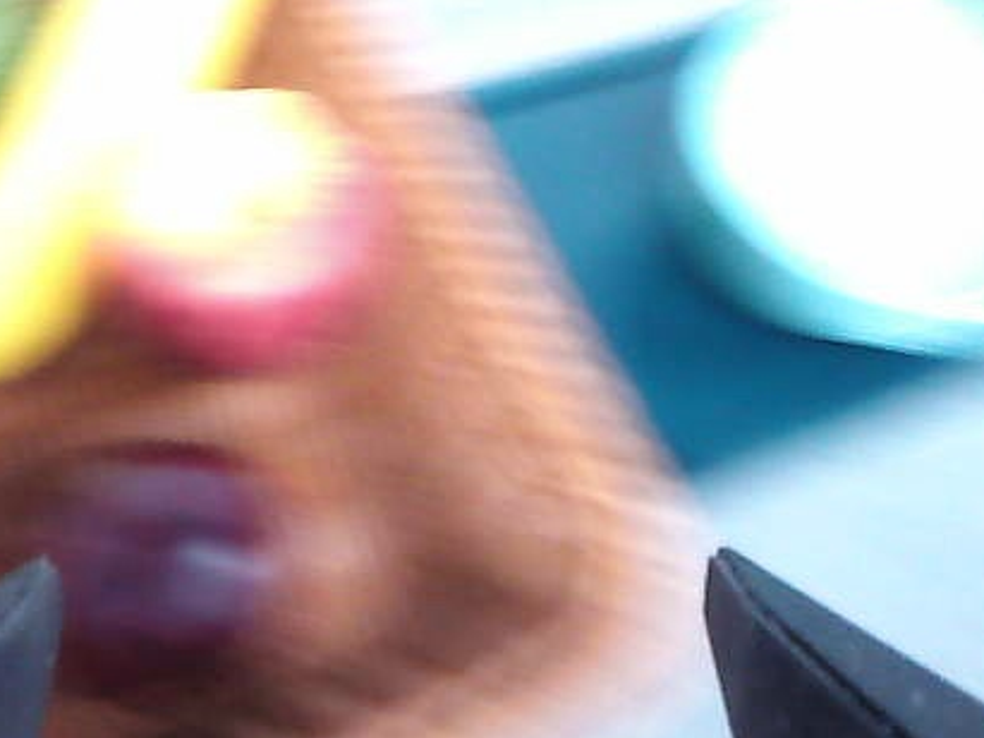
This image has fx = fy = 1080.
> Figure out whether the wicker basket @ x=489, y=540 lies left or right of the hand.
right
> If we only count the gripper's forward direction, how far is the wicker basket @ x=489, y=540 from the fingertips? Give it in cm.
approx. 13.4 centimeters
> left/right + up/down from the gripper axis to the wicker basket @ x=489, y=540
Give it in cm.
2.5 centimeters to the right; 7.7 centimeters down
